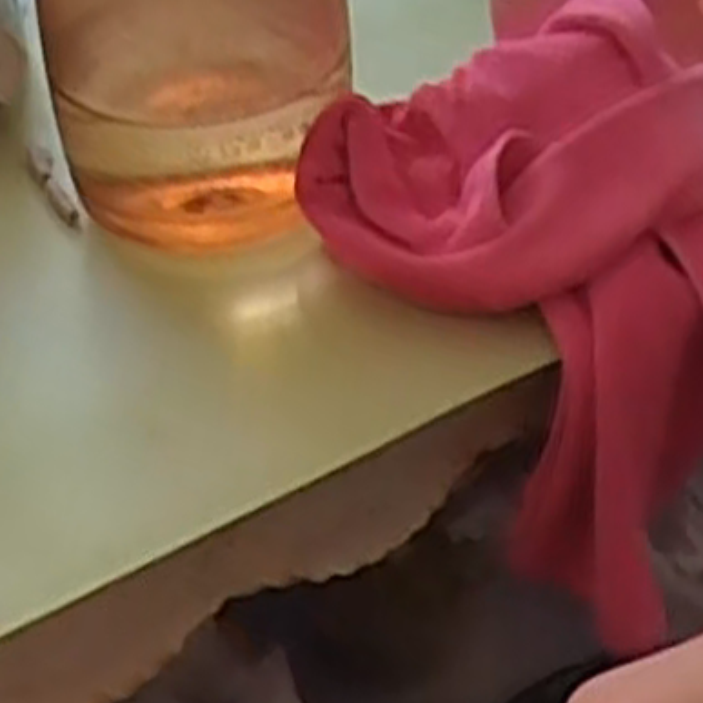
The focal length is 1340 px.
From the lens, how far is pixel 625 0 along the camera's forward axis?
1.794 feet

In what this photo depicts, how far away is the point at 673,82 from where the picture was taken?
543 millimetres

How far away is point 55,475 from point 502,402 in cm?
17.3

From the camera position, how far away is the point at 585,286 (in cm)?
52.7

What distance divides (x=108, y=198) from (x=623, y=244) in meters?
0.216

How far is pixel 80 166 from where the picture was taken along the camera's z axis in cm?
57.3

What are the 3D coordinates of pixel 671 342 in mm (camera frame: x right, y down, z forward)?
(124, -3, 533)

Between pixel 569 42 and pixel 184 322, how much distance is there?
0.615 ft

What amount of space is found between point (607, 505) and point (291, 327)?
15.6 cm

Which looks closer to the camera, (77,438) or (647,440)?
(77,438)

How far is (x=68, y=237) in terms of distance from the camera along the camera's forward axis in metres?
0.602

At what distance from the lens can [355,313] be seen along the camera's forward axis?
551 mm

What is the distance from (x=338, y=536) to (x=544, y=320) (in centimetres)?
11.5

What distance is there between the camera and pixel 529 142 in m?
0.536

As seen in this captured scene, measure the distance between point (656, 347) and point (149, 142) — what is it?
0.707 feet

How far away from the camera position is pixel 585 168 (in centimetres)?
51.1

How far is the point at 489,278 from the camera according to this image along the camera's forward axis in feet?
1.730

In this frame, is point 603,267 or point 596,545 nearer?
point 603,267

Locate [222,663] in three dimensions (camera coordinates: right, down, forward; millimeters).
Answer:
(-63, 152, 639)

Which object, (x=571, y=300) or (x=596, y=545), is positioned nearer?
(x=571, y=300)

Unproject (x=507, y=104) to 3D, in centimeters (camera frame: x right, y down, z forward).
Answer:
(6.1, -9.7, 54.4)
